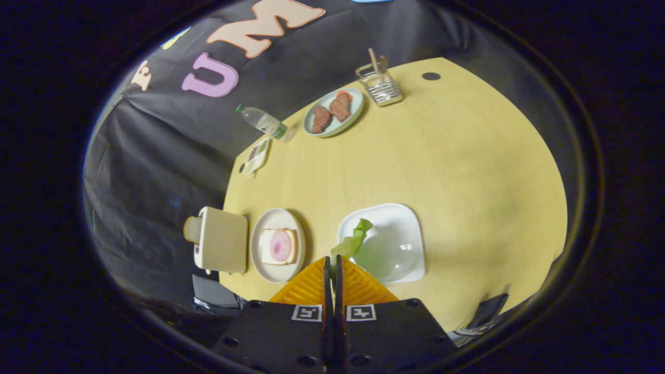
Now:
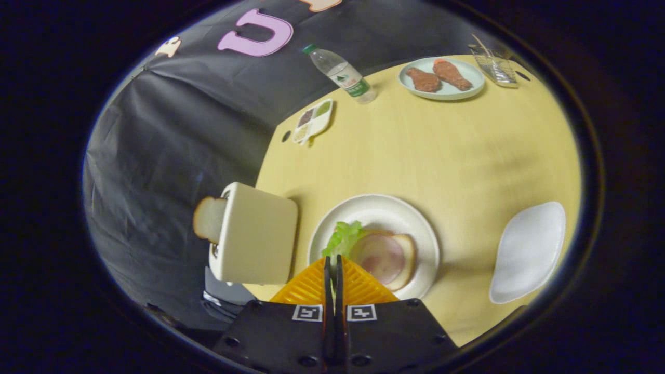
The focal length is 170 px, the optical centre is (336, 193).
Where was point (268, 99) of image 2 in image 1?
[227, 136]
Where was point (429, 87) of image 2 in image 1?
[319, 127]
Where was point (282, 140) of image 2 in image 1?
[239, 171]
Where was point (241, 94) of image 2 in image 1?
[206, 132]
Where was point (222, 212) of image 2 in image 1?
[200, 226]
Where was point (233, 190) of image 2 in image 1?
[205, 213]
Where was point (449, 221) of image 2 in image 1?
[316, 220]
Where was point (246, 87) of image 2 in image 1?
[208, 126]
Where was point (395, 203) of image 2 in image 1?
[287, 213]
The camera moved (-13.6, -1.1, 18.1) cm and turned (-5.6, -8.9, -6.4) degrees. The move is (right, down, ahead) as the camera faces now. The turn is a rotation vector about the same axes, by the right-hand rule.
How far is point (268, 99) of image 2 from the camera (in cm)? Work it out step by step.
In image 1: (227, 136)
Lens distortion: too large to triangulate
Depth ≈ 63.7 cm
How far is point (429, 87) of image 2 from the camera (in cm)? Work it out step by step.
In image 1: (319, 127)
Lens distortion: too large to triangulate
Depth ≈ 24.1 cm
